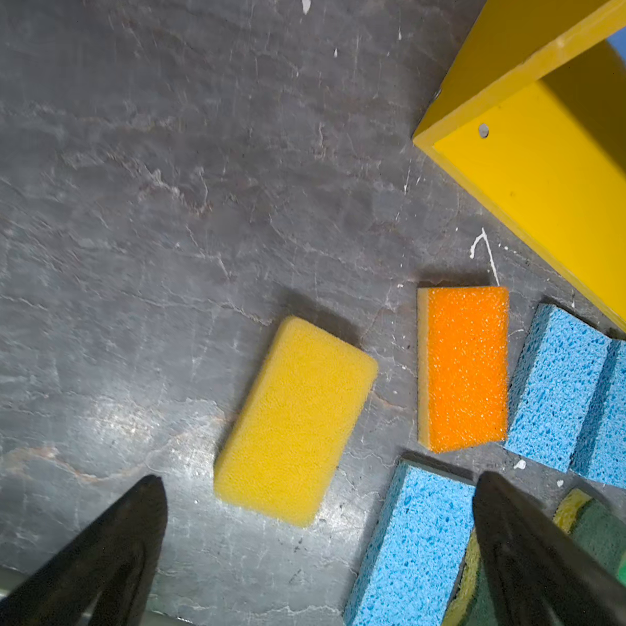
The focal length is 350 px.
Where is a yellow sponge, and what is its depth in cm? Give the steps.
Position in the image: (275, 466)
Edges: (245, 402), (344, 445)
Apparent size = √((344 - 245)² + (445 - 402)²) = 108 px
Physical size ≈ 7.2 cm
Depth = focal length × physical size / apparent size = 350 × 7.2 / 108 = 23.3 cm
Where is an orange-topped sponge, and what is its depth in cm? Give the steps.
Position in the image: (463, 314)
Edges: (463, 287), (463, 447)
Apparent size = 447 - 287 = 160 px
Physical size ≈ 11.3 cm
Depth = focal length × physical size / apparent size = 350 × 11.3 / 160 = 24.7 cm
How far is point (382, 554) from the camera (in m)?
0.26
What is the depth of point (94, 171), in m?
0.21
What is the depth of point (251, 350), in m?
0.24
